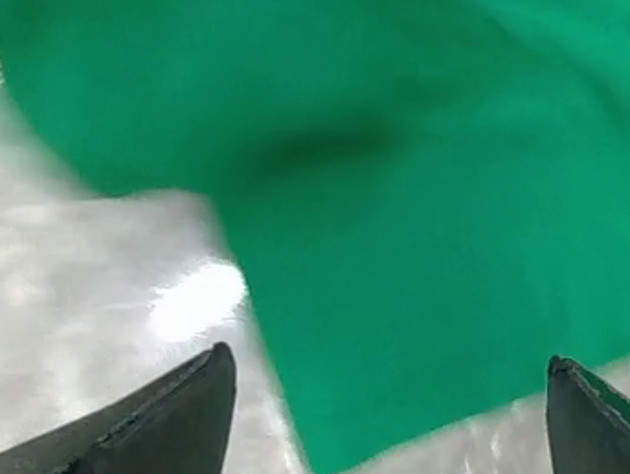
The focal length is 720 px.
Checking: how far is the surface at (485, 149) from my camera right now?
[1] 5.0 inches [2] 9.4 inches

2

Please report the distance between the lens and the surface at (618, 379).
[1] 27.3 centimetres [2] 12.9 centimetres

1

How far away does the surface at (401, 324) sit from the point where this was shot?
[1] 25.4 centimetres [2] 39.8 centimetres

1

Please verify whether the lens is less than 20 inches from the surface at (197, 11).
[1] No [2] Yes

2

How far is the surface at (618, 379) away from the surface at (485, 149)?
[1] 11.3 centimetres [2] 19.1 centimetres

1

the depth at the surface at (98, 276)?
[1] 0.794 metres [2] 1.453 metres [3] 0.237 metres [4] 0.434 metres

3

